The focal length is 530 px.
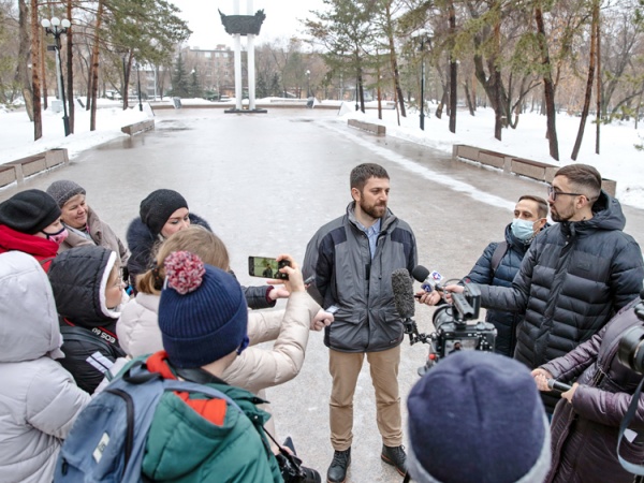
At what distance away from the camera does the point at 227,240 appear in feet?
27.9

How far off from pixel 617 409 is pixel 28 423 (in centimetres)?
232

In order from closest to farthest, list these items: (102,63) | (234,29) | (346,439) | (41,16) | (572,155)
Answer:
(346,439) → (572,155) → (41,16) → (102,63) → (234,29)

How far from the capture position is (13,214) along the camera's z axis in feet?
11.1

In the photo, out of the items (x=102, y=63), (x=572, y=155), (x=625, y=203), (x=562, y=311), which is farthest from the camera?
(x=102, y=63)

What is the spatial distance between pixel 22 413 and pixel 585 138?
34263 millimetres

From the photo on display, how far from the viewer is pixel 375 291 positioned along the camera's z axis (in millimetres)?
3312

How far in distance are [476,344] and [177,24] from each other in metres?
39.5

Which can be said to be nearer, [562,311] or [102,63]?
[562,311]

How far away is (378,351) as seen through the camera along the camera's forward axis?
3.41m

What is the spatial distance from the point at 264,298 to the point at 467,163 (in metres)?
16.2

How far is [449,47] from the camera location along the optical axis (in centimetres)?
2076

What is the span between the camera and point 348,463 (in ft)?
11.4

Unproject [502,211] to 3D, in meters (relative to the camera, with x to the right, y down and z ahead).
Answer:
(3.70, -0.60, 10.60)

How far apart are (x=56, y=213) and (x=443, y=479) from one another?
3.24 m

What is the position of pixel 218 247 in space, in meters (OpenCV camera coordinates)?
(-0.43, 0.03, 2.28)

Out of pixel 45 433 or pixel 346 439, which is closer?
pixel 45 433

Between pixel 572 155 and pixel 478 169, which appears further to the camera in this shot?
pixel 572 155

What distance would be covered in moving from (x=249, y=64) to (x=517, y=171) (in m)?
45.0

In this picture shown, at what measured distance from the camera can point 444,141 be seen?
2345cm

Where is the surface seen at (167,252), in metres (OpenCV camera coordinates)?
(-0.61, 0.05, 2.18)

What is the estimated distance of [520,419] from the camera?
110 cm

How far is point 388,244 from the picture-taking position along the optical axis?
3361 mm
